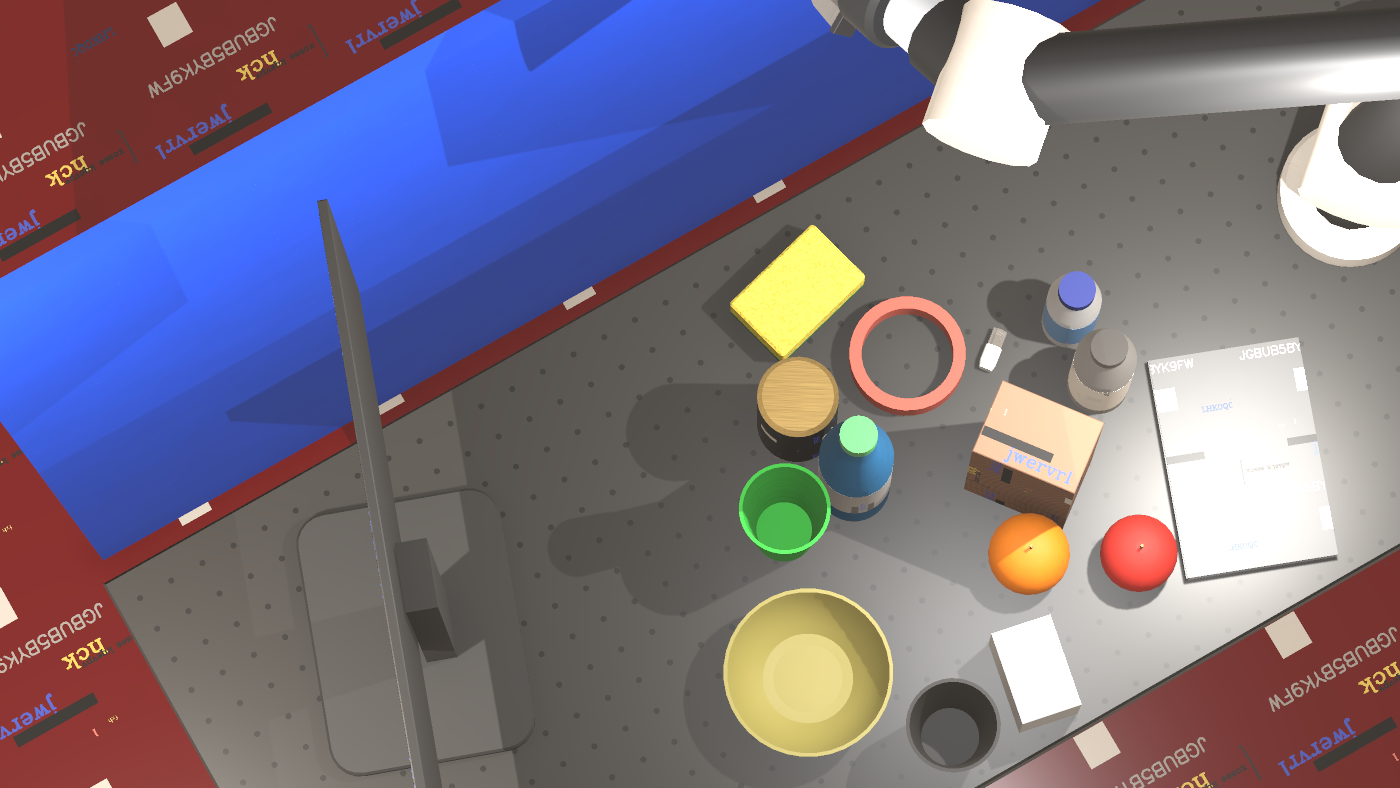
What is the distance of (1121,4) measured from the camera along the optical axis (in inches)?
210.20

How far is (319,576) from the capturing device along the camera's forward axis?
4.435 meters

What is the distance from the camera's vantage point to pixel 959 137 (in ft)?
13.329

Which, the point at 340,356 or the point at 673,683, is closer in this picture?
the point at 673,683

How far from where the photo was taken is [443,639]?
4.318m

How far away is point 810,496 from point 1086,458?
0.815 ft

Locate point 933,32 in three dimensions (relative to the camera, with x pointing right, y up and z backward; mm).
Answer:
(176, 273, -4071)

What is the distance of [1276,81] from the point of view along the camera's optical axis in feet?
12.983

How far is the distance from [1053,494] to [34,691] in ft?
4.303

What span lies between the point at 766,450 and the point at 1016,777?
83.8 centimetres

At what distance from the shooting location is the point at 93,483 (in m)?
4.921

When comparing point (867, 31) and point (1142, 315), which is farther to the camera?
point (1142, 315)

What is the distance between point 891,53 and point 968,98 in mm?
1040

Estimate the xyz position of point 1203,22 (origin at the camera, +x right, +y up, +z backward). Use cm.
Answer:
(37.3, 27.5, -399.6)

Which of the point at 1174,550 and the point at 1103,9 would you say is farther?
the point at 1103,9

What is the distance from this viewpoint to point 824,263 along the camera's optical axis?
14.629ft

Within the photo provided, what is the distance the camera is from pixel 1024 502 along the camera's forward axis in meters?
4.398
